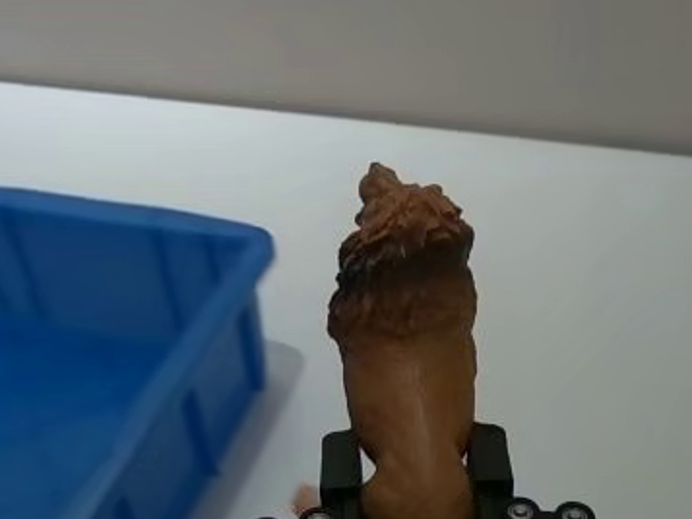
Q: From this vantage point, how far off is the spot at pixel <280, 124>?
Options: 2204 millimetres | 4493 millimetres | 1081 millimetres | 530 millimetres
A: 530 millimetres
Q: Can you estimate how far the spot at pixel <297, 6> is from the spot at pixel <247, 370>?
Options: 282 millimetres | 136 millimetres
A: 282 millimetres
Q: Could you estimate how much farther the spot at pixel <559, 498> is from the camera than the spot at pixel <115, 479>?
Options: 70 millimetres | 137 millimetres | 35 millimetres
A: 70 millimetres
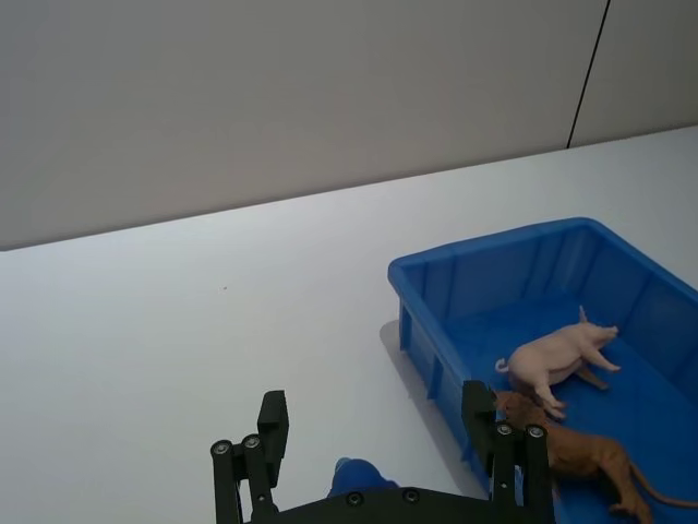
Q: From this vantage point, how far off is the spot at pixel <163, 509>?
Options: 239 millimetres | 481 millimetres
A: 239 millimetres
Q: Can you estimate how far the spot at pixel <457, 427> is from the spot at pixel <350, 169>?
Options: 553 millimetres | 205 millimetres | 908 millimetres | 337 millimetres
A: 337 millimetres
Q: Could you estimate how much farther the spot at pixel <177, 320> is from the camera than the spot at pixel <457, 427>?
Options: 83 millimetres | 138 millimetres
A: 83 millimetres
